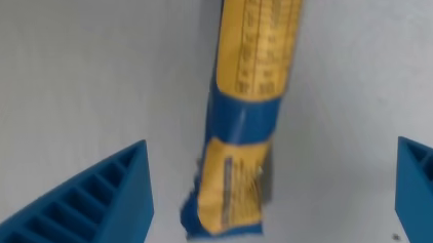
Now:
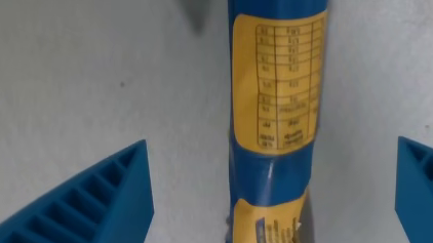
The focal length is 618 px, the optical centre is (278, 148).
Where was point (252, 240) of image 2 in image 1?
[220, 176]
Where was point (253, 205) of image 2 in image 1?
[225, 143]
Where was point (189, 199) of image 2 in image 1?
[166, 138]
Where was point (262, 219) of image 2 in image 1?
[230, 157]
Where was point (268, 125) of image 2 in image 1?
[246, 74]
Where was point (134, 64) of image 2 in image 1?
[135, 10]
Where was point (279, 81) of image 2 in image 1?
[260, 36]
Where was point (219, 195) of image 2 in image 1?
[193, 138]
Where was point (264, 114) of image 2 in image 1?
[244, 64]
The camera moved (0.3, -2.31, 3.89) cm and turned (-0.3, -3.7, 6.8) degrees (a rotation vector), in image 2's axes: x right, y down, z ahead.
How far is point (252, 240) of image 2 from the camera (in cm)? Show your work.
Match in image 1: (220, 176)
Lens distortion: small
With the camera's turn undone = (220, 176) rotated by (0.3, 3.7, -6.8) degrees = (264, 177)
Parallax in y = 177 − 240 = -63 px
Pixels from centre = 177 − 148 = 29 px
Depth = (focal length × move down − pixels from centre × move ahead) / parallax = (618 × (-2.31) − 29 × 3.89) / (-63) = (-1427.58 − 112.81) / (-63) = -1540.39 / (-63) = 24.5 cm
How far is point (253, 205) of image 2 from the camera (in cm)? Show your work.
Match in image 1: (225, 143)
Lens distortion: small
With the camera's turn undone = (225, 143) rotated by (0.3, 3.7, -6.8) degrees = (265, 144)
Parallax in y = 144 − 205 = -61 px
Pixels from centre = 144 − 148 = -4 px
Depth = (focal length × move down − pixels from centre × move ahead) / parallax = (618 × (-2.31) − (-4) × 3.89) / (-61) = (-1427.58 − (-15.56)) / (-61) = -1412.02 / (-61) = 23.1 cm
